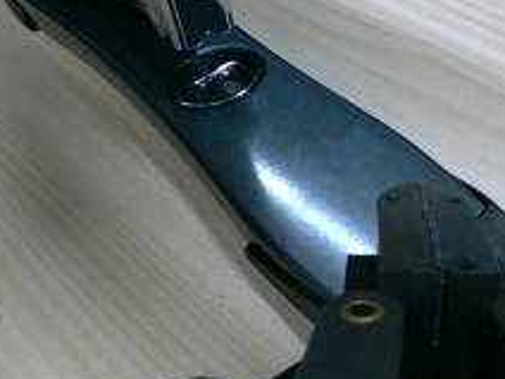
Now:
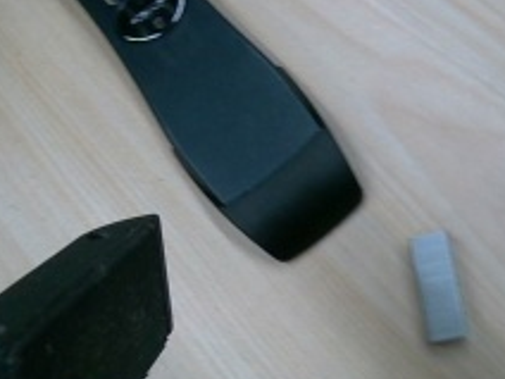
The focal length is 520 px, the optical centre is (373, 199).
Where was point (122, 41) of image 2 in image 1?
[175, 106]
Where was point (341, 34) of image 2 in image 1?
[457, 113]
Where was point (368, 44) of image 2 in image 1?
[493, 122]
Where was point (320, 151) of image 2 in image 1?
[493, 232]
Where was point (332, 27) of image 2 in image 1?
[443, 106]
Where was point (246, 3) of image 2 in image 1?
[328, 83]
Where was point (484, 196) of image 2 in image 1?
out of view
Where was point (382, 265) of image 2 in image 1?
out of view
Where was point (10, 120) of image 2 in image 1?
out of view
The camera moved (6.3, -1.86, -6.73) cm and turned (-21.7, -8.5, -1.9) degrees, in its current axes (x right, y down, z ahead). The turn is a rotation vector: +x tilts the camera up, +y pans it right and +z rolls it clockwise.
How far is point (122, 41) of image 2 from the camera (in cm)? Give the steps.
Match in image 1: (175, 106)
Lens distortion: small
Corrected for the turn = (175, 106) rotated by (21.7, 8.5, 1.9) degrees = (244, -120)
Parallax in y = -120 - 41 = -161 px
Pixels from centre = -120 - 199 = -319 px
Depth = (focal length * move down - pixels from centre * move ahead) / parallax = (520 * (-1.86) - (-319) * (-6.73)) / (-161) = (-967.2 - 2146.87) / (-161) = -3114.07 / (-161) = 19.3 cm
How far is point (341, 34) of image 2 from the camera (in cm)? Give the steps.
Match in image 1: (457, 113)
Lens distortion: small
Corrected for the turn = (457, 113) rotated by (21.7, 8.5, 1.9) degrees = (567, -119)
Parallax in x = 567 - 341 = 226 px
Pixels from centre = 567 - 373 = 194 px
Depth = (focal length * move right - pixels from centre * move ahead) / parallax = (520 * 6.3 - 194 * (-6.73)) / 226 = (3276 - (-1305.62)) / 226 = 4581.62 / 226 = 20.3 cm
